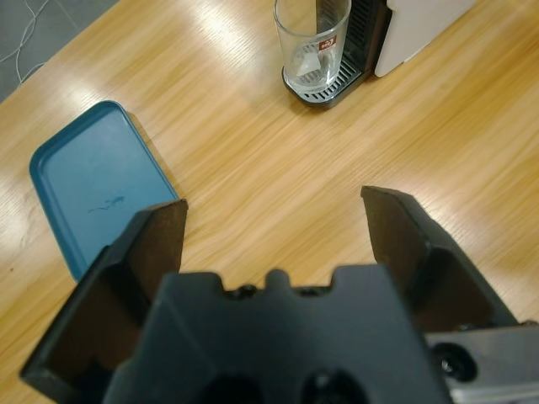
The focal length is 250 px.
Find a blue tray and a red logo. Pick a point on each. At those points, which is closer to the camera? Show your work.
Blue tray: pixel (96, 174), depth ≈ 35.8 cm
Red logo: pixel (326, 44), depth ≈ 23.5 cm
Compare the depths: 23.5 < 35.8
Closer: red logo
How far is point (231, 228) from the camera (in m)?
0.32
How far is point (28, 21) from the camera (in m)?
1.57
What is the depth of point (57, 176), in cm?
36.6
